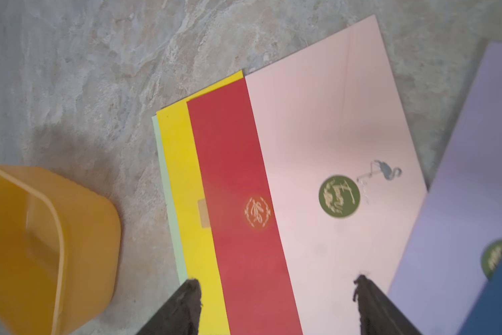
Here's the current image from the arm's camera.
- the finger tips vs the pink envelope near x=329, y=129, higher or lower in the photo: lower
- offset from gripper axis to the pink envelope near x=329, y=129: 4.2 cm right and 2.8 cm up
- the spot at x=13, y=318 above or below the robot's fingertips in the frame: below
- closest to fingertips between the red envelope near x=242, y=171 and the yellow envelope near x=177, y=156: the red envelope
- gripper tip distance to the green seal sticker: 9.8 cm
